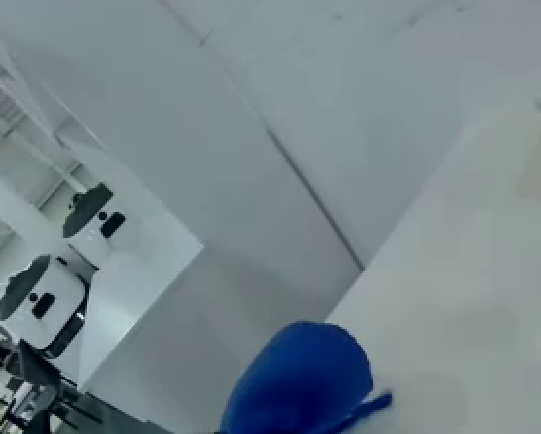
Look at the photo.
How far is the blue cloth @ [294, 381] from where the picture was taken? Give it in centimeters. The camera is 8.3 cm from the blue cloth @ [294, 381].
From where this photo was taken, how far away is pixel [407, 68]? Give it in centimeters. Estimated at 32.3 cm.
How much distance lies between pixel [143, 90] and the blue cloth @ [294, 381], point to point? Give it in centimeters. About 52.4 cm.
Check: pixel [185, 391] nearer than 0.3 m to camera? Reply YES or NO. NO
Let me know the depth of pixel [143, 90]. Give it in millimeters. Estimated at 478 mm.
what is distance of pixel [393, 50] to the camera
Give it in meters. 0.318 m.
